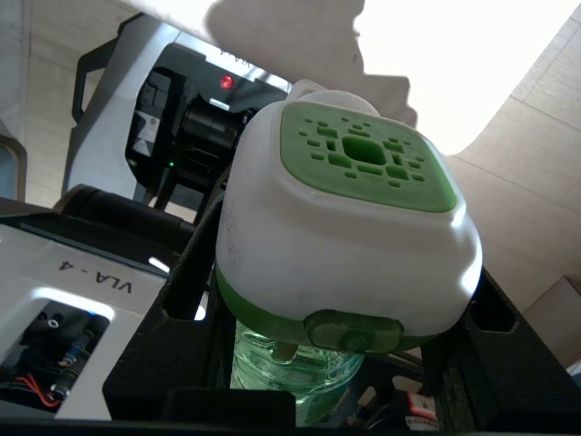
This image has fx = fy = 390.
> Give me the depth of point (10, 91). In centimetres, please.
111.0
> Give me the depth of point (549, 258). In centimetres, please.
130.3
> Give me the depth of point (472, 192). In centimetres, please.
118.3
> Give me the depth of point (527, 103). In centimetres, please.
101.5
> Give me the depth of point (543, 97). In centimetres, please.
100.3
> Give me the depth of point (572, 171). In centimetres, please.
111.8
